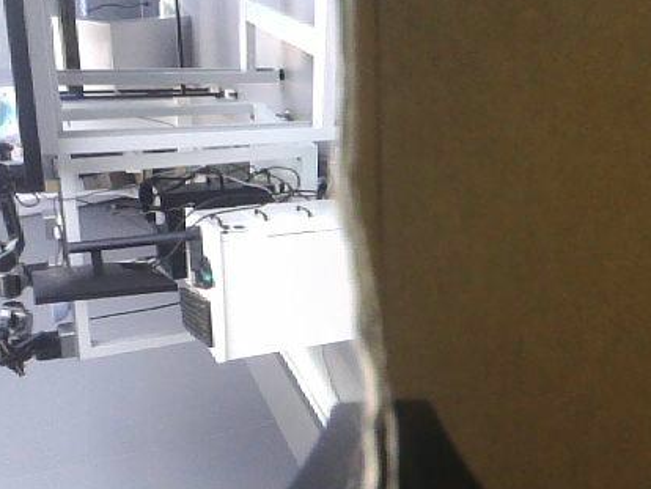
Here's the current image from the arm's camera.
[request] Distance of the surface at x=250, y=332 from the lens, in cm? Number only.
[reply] 290.1
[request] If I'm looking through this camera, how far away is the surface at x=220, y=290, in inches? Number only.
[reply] 112.1
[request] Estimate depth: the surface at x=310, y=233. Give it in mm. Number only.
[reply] 2894
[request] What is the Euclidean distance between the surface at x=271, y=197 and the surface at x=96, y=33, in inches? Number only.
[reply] 103.8
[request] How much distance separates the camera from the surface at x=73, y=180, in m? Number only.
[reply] 3.075
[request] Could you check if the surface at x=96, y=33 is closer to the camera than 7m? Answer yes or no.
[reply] Yes.
